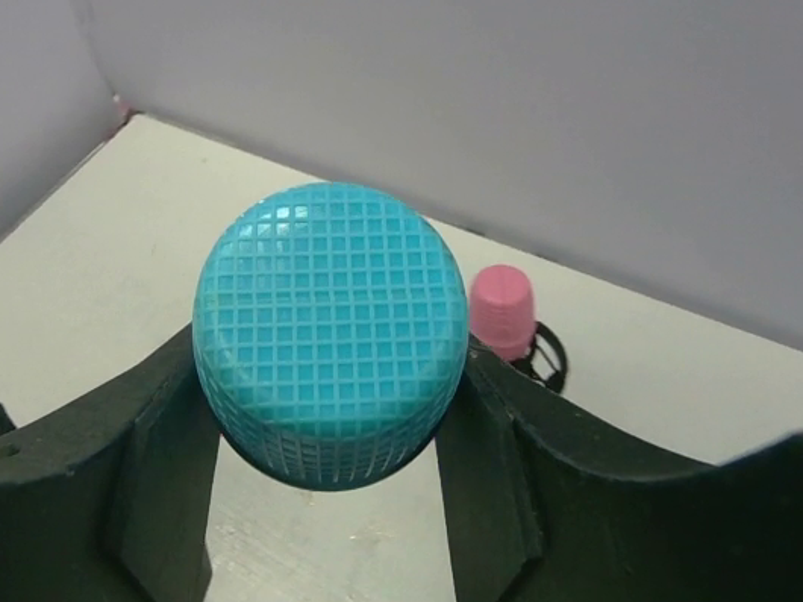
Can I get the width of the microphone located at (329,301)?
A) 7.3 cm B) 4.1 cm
B
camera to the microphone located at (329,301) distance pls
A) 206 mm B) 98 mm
B
